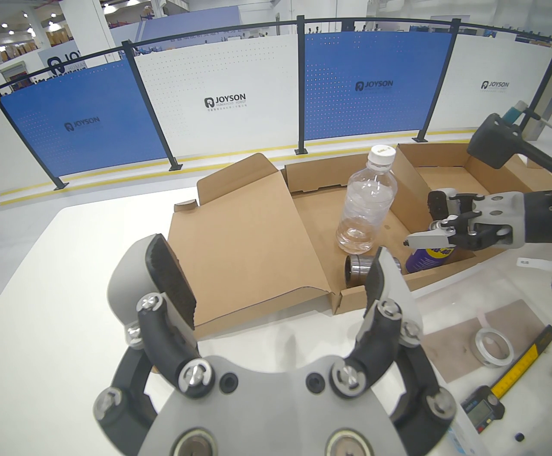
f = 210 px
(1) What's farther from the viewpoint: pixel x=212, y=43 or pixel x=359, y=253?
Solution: pixel x=212, y=43
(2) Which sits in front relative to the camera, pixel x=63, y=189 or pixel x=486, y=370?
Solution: pixel x=486, y=370
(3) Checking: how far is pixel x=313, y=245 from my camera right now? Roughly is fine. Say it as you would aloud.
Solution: thirty-nine centimetres
